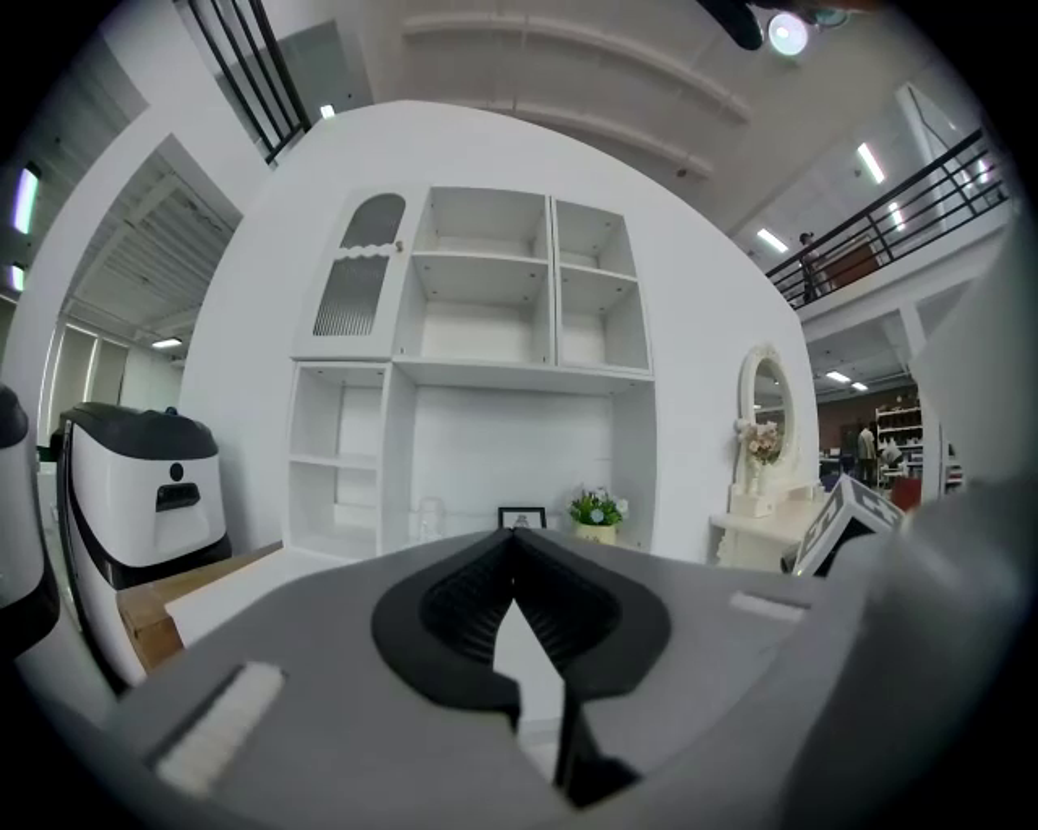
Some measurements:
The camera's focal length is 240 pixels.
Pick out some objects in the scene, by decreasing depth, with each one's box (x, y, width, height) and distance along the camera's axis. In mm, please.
white shelf cabinet: [285, 186, 372, 375]; 826 mm
clear glass jar: [418, 498, 28, 45]; 647 mm
flower vase: [576, 524, 40, 21]; 635 mm
potted flower plant: [569, 488, 60, 57]; 613 mm

